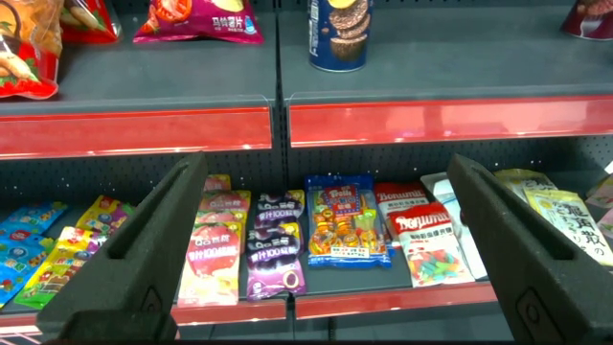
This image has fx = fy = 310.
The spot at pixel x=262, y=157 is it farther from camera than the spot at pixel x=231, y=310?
Yes
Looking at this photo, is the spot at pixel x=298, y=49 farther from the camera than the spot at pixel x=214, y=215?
No
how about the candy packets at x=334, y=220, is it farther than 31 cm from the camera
Yes
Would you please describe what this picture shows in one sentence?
Two dark gripper fingers reach towards store-style shelves holding colourful packets of snacks and sweets, with a few bags and a dark blue can on the shelf above.
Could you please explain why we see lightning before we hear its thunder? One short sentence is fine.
Light travels much faster than sound.
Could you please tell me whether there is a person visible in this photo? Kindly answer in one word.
No
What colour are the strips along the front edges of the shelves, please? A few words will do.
Red or orange-red
